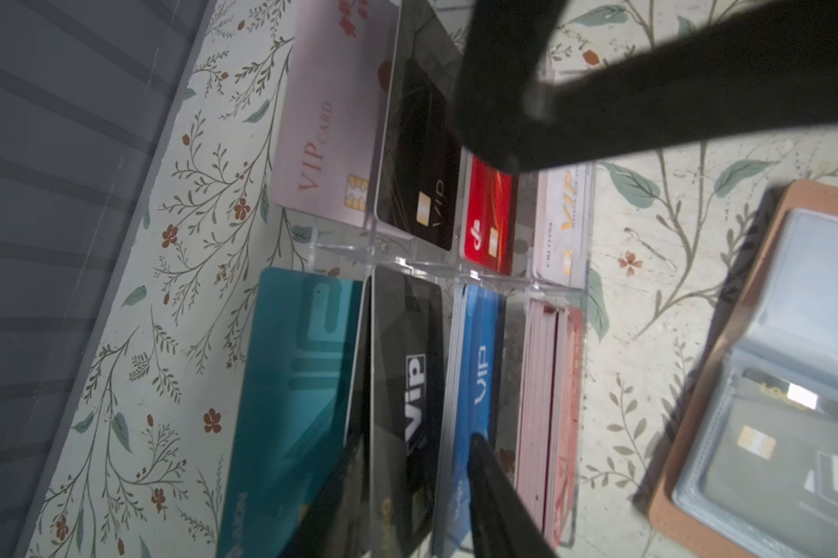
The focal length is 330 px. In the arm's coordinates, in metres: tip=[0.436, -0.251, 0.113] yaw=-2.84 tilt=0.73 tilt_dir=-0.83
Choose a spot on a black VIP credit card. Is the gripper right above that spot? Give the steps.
Black VIP credit card: pixel (408, 373)
Going straight down, the gripper lands at: (432, 433)
Offset right in the image ~ -0.006 m
Offset up in the image ~ 0.020 m
Image right, in the arm's axes = (cos(yaw), sin(yaw)) = (cos(-2.84), sin(-2.84)) = (-0.955, -0.297)
Image up, in the arm's axes = (-sin(yaw), cos(yaw)) = (0.297, -0.955)
Move = offset right * image right + offset up * image up = -0.006 * (-0.955, -0.297) + 0.020 * (0.297, -0.955) = (0.012, -0.017) m
Goal = tip + move = (0.436, -0.251) + (0.012, -0.017) = (0.448, -0.268) m
Length of the move = sqrt(0.012**2 + (-0.017)**2) = 0.021 m
Lined up (within 0.02 m)? 0.021 >= 0.02, so no
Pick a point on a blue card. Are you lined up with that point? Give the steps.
Blue card: pixel (307, 310)
Going straight down, the gripper lands at: (432, 433)
Offset right in the image ~ -0.035 m
Offset up in the image ~ 0.039 m
Image right, in the arm's axes = (cos(yaw), sin(yaw)) = (cos(-2.84), sin(-2.84)) = (-0.955, -0.297)
Image up, in the arm's axes = (-sin(yaw), cos(yaw)) = (0.297, -0.955)
Move = offset right * image right + offset up * image up = -0.035 * (-0.955, -0.297) + 0.039 * (0.297, -0.955) = (0.045, -0.027) m
Goal = tip + move = (0.436, -0.251) + (0.045, -0.027) = (0.481, -0.278) m
Length of the move = sqrt(0.045**2 + (-0.027)**2) = 0.052 m
Lined up (within 0.02 m)? 0.052 >= 0.02, so no
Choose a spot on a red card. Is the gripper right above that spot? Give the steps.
Red card: pixel (492, 187)
Going straight down, the gripper lands at: (432, 433)
Offset right in the image ~ 0.023 m
Offset up in the image ~ 0.088 m
Image right, in the arm's axes = (cos(yaw), sin(yaw)) = (cos(-2.84), sin(-2.84)) = (-0.955, -0.297)
Image up, in the arm's axes = (-sin(yaw), cos(yaw)) = (0.297, -0.955)
Move = offset right * image right + offset up * image up = 0.023 * (-0.955, -0.297) + 0.088 * (0.297, -0.955) = (0.004, -0.091) m
Goal = tip + move = (0.436, -0.251) + (0.004, -0.091) = (0.440, -0.342) m
Length of the move = sqrt(0.004**2 + (-0.091)**2) = 0.091 m
Lined up (within 0.02 m)? 0.091 >= 0.02, so no
